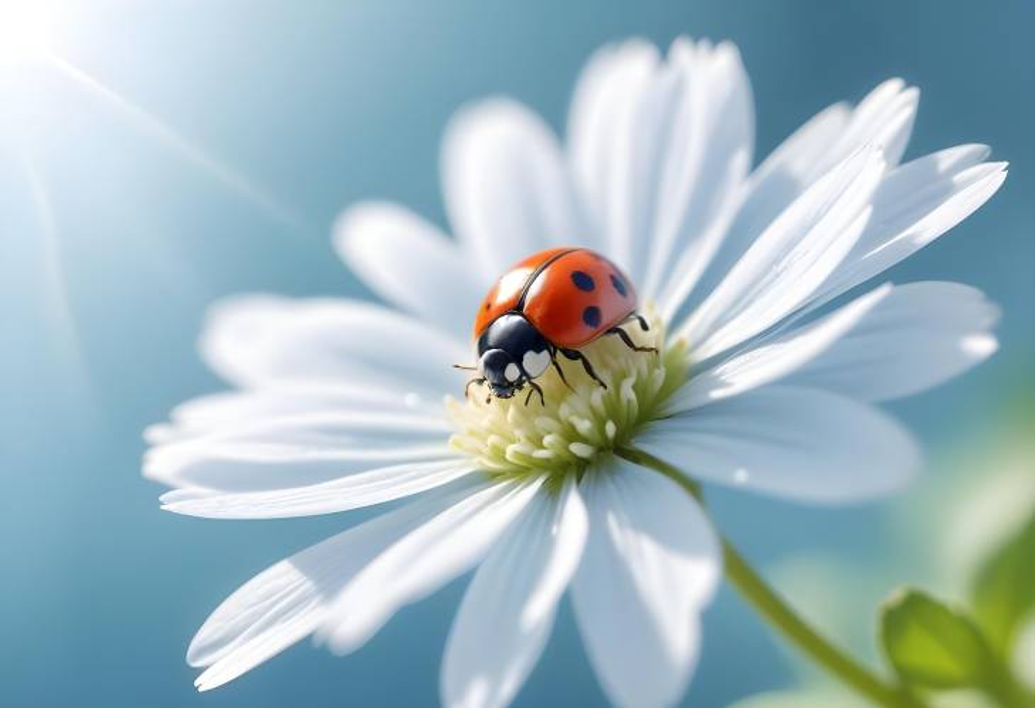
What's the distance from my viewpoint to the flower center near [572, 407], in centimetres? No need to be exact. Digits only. 6
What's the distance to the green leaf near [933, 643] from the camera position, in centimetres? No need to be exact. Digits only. 6
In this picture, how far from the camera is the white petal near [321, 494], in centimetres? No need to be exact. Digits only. 6
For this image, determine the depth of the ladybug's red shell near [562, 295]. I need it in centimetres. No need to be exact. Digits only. 6
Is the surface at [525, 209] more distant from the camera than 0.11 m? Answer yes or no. No
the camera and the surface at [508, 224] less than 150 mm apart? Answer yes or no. Yes
